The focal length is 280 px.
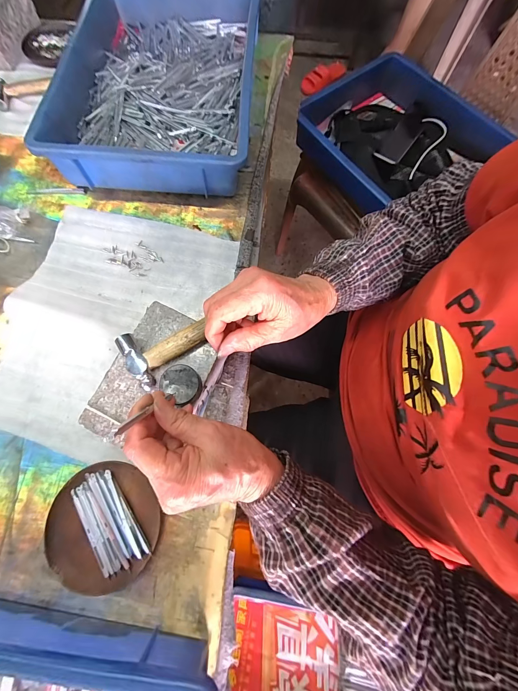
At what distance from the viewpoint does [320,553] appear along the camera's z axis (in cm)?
20.5

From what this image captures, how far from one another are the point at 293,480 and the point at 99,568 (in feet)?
0.753

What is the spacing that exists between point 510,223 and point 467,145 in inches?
24.76

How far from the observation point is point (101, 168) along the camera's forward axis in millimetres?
371

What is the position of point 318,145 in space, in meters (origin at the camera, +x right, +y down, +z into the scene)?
(0.115, -0.403, 0.548)

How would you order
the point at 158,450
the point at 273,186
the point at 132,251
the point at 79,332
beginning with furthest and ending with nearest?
the point at 273,186 → the point at 132,251 → the point at 79,332 → the point at 158,450

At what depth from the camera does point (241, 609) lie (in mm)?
528

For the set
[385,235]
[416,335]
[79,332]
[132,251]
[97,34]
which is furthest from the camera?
[97,34]

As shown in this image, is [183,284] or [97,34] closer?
[183,284]

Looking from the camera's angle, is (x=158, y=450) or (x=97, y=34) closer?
(x=158, y=450)

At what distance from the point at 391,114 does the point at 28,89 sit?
72.9cm

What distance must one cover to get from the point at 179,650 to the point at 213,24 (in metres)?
0.947

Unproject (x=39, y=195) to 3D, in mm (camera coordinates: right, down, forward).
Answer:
(-345, -237, 404)

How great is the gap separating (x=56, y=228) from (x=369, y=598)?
0.547 m

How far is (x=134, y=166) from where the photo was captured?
0.361 metres

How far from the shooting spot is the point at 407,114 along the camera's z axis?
0.597m

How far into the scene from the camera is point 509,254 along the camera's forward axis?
7.64 inches

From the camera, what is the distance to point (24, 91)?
1.469 feet

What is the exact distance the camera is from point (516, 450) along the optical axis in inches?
7.38

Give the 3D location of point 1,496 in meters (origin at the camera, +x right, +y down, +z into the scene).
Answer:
(-0.287, 0.165, 0.302)

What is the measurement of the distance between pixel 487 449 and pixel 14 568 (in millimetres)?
447

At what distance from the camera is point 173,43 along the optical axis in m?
0.494

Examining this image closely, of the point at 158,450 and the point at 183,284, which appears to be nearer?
the point at 158,450
